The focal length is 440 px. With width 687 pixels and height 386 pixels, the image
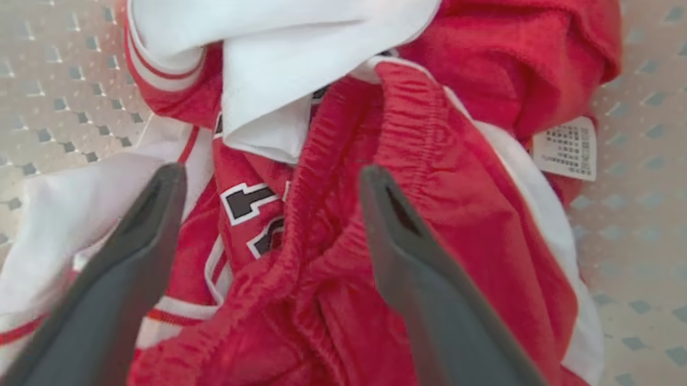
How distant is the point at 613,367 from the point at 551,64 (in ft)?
0.39

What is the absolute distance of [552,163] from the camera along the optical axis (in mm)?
201

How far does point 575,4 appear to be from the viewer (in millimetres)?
158

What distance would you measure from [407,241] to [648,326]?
0.459 ft

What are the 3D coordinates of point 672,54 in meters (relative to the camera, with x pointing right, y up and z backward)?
(0.124, 0.053, -0.183)

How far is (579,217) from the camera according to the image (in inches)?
8.82

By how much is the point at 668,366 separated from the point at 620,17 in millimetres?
125

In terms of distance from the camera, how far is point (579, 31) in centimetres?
16.4

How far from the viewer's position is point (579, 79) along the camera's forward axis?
0.17 m

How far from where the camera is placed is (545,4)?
0.16 m

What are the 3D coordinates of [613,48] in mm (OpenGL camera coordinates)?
(97, 53, -173)

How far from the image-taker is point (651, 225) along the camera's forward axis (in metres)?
0.19

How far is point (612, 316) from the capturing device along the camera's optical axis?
196mm

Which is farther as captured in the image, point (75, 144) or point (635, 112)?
point (635, 112)

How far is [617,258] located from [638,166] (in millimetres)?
39
